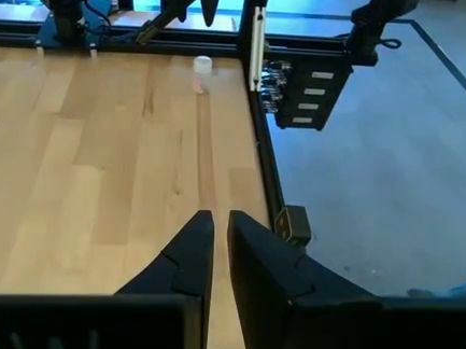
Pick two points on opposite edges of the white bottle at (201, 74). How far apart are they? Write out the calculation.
Actual size: about 6.7 cm
Endpoints: (201, 93), (203, 56)
Size in pixels = sqrt((203 - 201)^2 + (93 - 56)^2) = 37 px
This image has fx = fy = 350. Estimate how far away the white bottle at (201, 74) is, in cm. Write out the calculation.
Distance from the camera = focal length * actual size / size in pixels = 350 * 6.7 / 37 = 63.4 cm
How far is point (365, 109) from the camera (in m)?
2.059
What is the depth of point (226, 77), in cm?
69.6
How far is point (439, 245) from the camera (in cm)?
146.9
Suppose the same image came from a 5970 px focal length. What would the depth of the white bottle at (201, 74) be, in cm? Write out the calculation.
Distance from the camera = focal length * actual size / size in pixels = 5970 * 6.7 / 37 = 1081.1 cm
